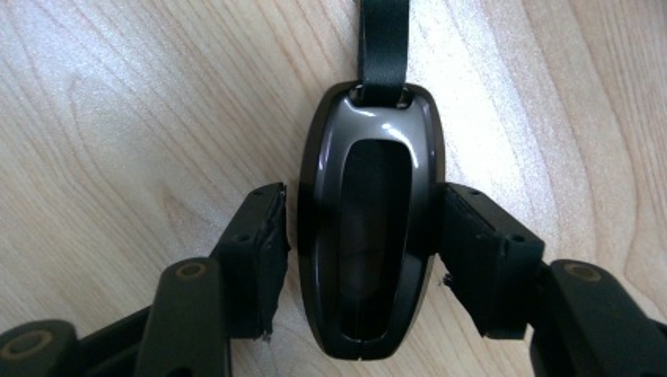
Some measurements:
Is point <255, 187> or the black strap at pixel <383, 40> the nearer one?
black strap at pixel <383, 40>
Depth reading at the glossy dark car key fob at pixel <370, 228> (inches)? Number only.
3.5
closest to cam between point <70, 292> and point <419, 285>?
point <419, 285>
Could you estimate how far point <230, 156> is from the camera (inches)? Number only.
4.2
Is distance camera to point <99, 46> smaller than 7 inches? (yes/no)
yes
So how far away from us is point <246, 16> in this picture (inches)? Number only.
3.8
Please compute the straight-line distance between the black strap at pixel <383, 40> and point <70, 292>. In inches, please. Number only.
5.3
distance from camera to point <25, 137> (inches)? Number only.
4.1
